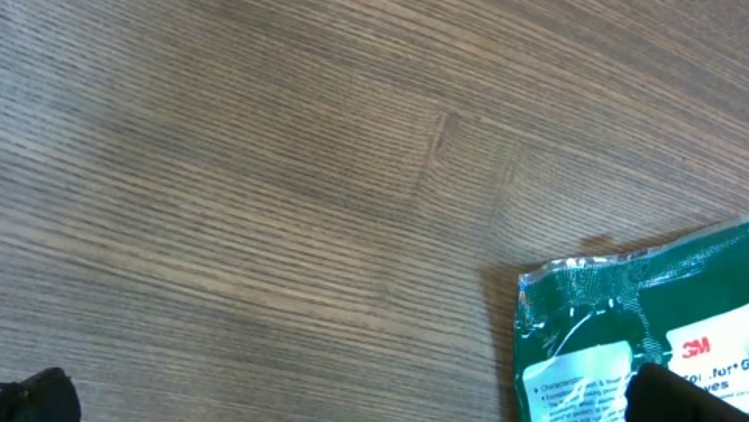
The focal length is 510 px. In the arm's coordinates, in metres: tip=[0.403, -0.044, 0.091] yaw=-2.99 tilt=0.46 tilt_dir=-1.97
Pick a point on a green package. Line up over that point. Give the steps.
Green package: pixel (659, 304)
Spot straight below the gripper: (294, 288)
Error right in the picture: about 0.163 m
Error up in the picture: about -0.014 m
Picture right, in the arm's axes = (cos(yaw), sin(yaw)) = (cos(-2.99), sin(-2.99)) = (-0.989, -0.151)
Picture up, in the arm's axes = (-sin(yaw), cos(yaw)) = (0.151, -0.989)
Move = error right * picture right + error up * picture up = 0.163 * (-0.989, -0.151) + (-0.014) * (0.151, -0.989) = (-0.163, -0.011) m
New position = tip + move = (0.403, -0.044) + (-0.163, -0.011) = (0.240, -0.055) m
Distance to move = sqrt((-0.163)^2 + (-0.011)^2) = 0.163 m
Already lined up (within 0.02 m)? 0.163 >= 0.02, so no
